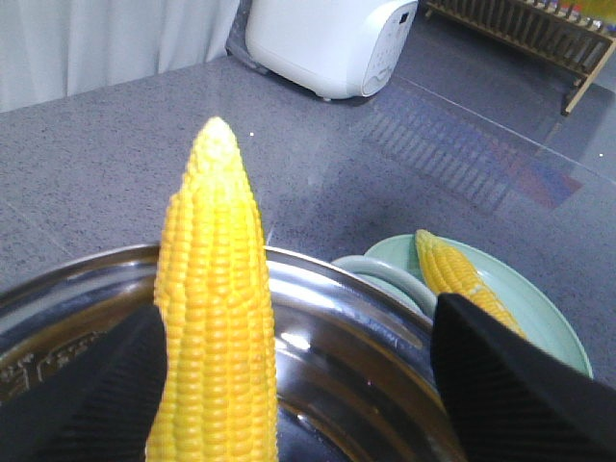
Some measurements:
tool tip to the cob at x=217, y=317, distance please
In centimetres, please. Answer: 4.4
